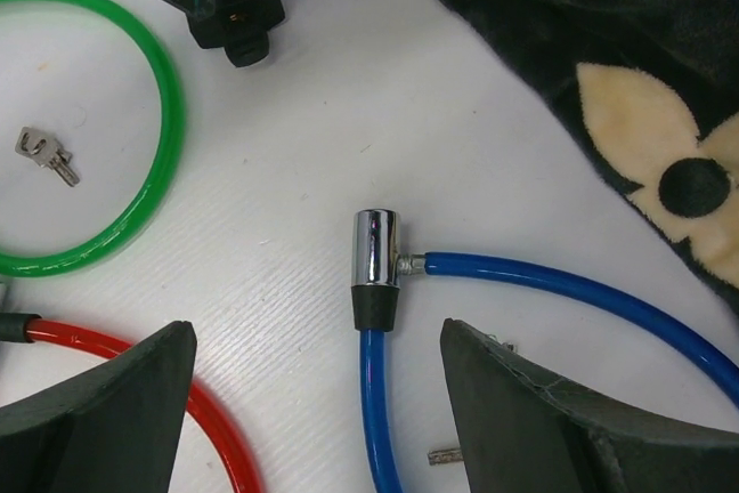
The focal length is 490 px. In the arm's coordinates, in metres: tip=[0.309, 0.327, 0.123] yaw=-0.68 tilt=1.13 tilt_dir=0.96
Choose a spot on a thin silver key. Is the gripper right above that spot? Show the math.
Thin silver key: at (38, 144)
Spot straight below the gripper: (351, 355)
Error right in the image ≈ -0.198 m
Error up in the image ≈ 0.135 m
Image right, in the arm's axes = (cos(yaw), sin(yaw)) = (cos(-0.68), sin(-0.68)) = (0.778, -0.629)
Image up, in the arm's axes = (-sin(yaw), cos(yaw)) = (0.629, 0.778)
Move = error right × image right + error up × image up = -0.198 × (0.778, -0.629) + 0.135 × (0.629, 0.778) = (-0.069, 0.230) m
Target = tip + move = (0.309, 0.327) + (-0.069, 0.230) = (0.240, 0.557) m
Distance to move = √((-0.069)² + 0.230²) = 0.240 m
Lined up (within 0.02 m)? 0.240 ≥ 0.02, so no
